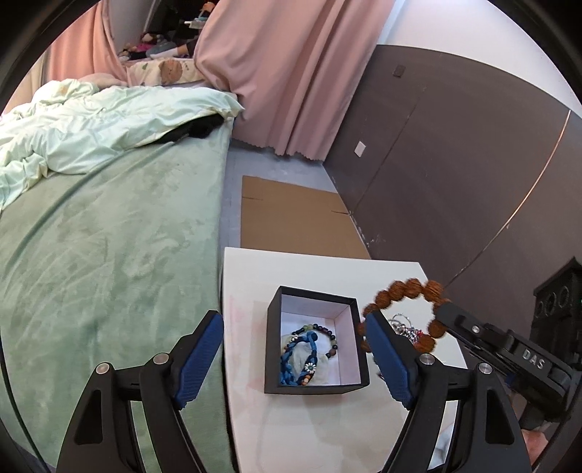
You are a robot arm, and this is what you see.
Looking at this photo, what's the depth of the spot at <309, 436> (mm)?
194 mm
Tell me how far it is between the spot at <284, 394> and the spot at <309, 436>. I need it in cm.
6.2 cm
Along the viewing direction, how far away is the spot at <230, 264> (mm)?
324 mm
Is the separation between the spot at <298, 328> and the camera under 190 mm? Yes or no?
no
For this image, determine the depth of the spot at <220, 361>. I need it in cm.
23.3 cm
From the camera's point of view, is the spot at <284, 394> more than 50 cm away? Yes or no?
no
